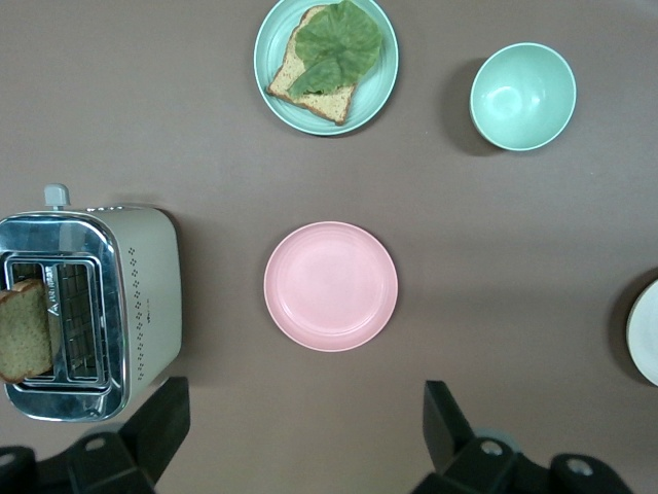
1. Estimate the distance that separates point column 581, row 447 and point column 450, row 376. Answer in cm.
24.5 cm
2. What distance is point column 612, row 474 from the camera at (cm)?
9.6 cm
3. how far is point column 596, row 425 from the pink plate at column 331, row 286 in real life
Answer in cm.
47.9 cm
